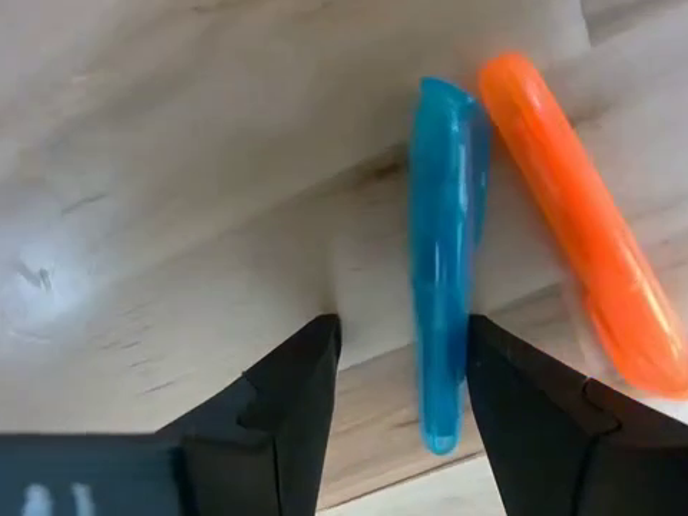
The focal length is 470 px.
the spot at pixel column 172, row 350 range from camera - 10.3 cm
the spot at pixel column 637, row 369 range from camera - 9.6 cm
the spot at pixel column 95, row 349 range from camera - 10.3 cm
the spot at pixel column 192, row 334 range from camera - 10.1 cm
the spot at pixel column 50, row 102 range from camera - 7.8 cm
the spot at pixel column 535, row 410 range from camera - 7.1 cm
